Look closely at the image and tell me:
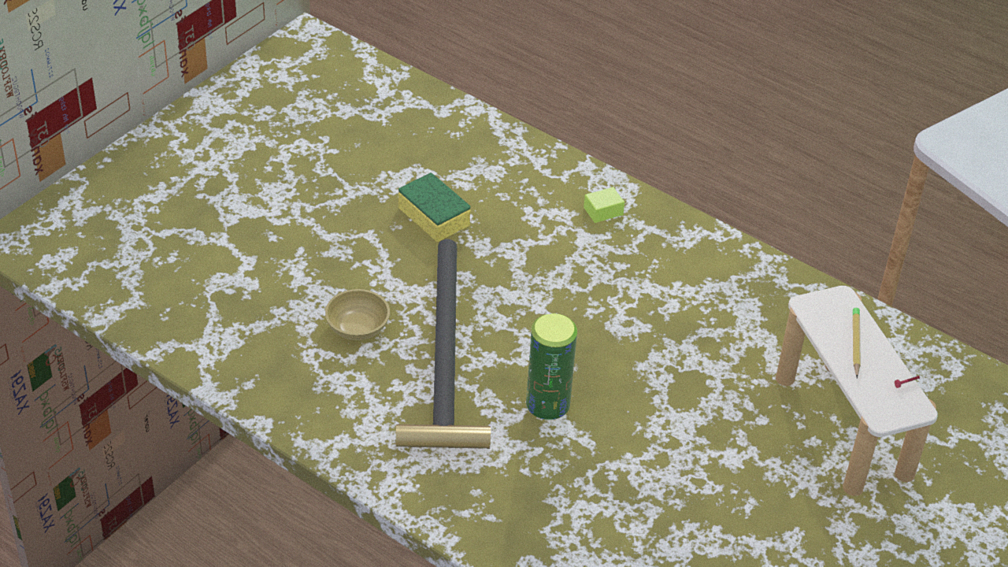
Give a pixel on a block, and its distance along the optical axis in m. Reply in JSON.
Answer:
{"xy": [604, 205], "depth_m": 2.388}

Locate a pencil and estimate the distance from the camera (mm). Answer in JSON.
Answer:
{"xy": [856, 340], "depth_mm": 2079}

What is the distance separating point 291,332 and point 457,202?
29.3 centimetres

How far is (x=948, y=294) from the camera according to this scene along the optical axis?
3.417 m

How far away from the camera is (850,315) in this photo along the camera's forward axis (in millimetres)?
2120

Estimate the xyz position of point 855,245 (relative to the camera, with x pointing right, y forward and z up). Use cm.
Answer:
(68.5, 350.7, 7.4)

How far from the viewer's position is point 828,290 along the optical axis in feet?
7.049

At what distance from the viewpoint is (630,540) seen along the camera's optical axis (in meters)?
2.020

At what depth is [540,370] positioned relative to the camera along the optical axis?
2.084 metres

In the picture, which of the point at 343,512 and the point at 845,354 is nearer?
the point at 845,354

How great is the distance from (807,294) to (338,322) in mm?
577

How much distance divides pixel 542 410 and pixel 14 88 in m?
0.783

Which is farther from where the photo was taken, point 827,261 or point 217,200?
point 827,261

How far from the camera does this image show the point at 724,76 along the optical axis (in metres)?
3.876

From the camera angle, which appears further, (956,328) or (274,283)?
(956,328)

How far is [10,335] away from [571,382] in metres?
0.846

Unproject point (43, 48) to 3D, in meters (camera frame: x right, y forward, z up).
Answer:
(-0.582, 2.278, 0.297)

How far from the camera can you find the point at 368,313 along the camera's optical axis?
225.3 centimetres

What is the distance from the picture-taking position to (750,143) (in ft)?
12.195
